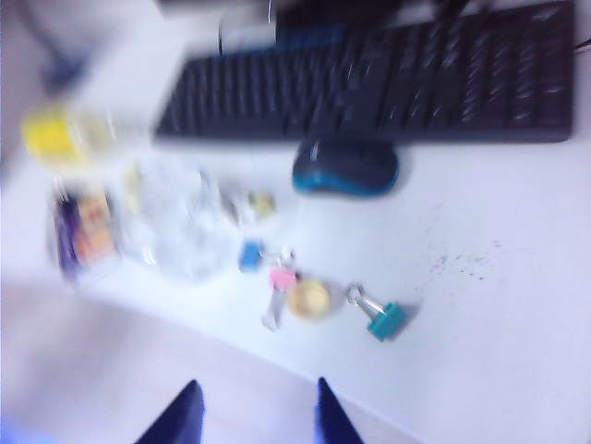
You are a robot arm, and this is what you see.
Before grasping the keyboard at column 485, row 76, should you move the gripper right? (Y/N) Y
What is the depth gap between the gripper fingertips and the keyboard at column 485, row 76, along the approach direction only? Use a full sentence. Moving straight along its axis, the tool tip reaches the level of the keyboard at column 485, row 76 after 0.31 meters.
